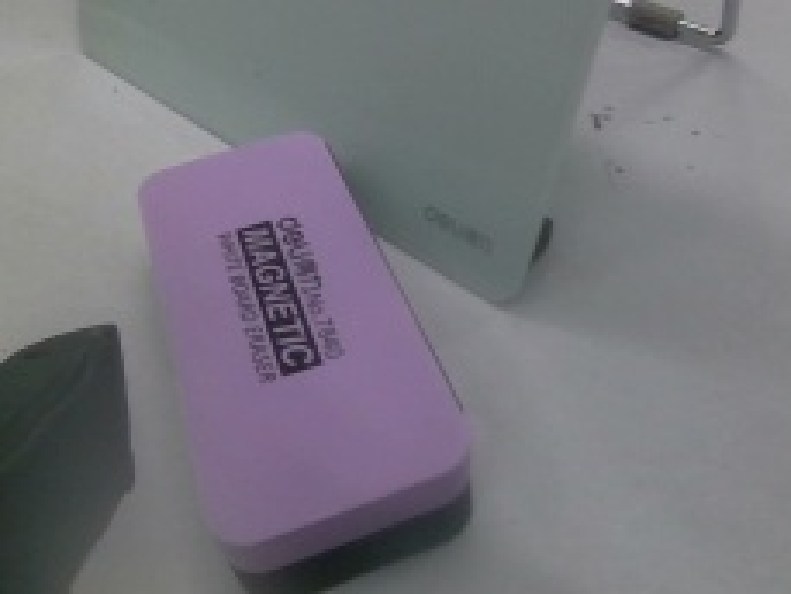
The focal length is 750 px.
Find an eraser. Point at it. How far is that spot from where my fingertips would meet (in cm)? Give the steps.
Where the fingertips would meet: pixel (458, 347), depth: about 11.2 cm
Eraser: pixel (322, 412), depth: about 14.3 cm
Forward = object depth - fingertip depth = 14.3 - 11.2 = 3.1 cm
Right of the fingertips: about -2.3 cm
Down from the fingertips: about 1.4 cm
Total distance = sqrt(forward^2 + right^2 + down^2) = sqrt(3.1^2 + (-2.3)^2 + 1.4^2) = 4.1 cm
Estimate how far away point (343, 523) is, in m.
0.132
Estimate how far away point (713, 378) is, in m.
0.173
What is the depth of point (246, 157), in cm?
19.6
